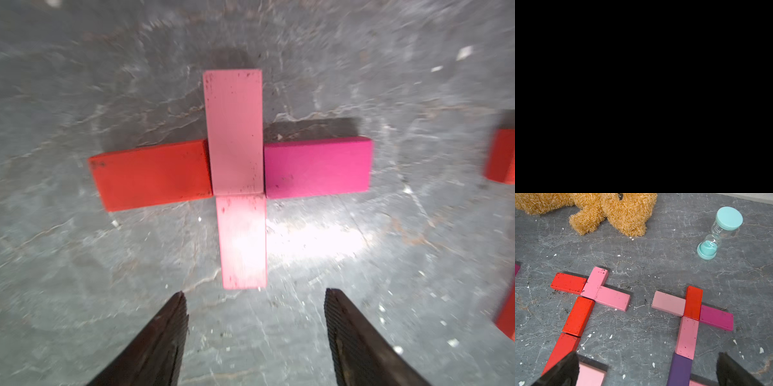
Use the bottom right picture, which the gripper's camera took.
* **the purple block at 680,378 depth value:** 21.4 centimetres.
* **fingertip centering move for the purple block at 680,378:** 4.6 centimetres right, 13.6 centimetres down.
